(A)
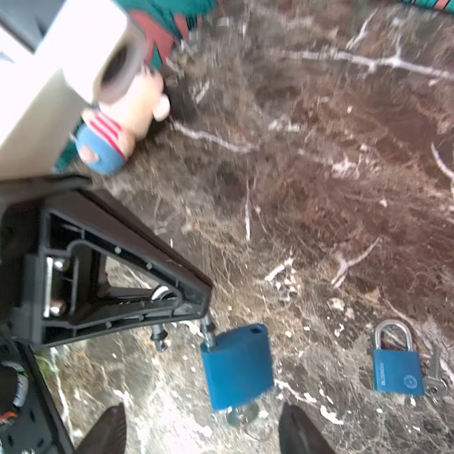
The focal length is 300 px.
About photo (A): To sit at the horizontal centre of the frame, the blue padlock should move left.
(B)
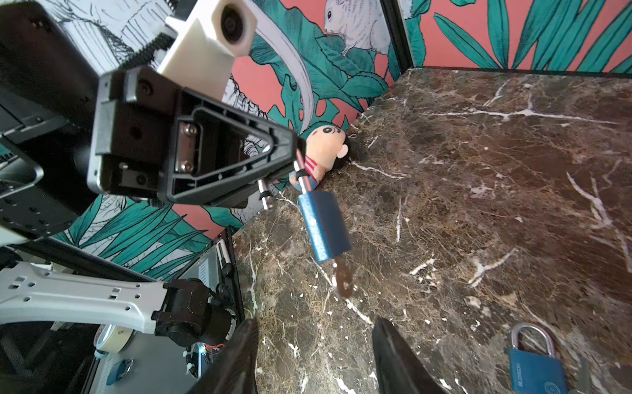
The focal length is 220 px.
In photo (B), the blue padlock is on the right.
